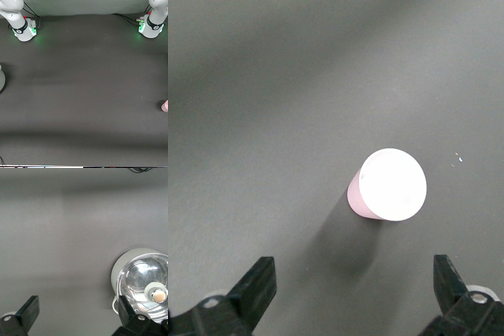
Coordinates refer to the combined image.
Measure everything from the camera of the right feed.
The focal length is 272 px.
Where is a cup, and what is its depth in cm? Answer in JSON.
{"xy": [388, 187], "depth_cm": 28.2}
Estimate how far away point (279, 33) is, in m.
0.362
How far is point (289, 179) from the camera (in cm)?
32.1
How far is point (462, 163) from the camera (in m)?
0.420
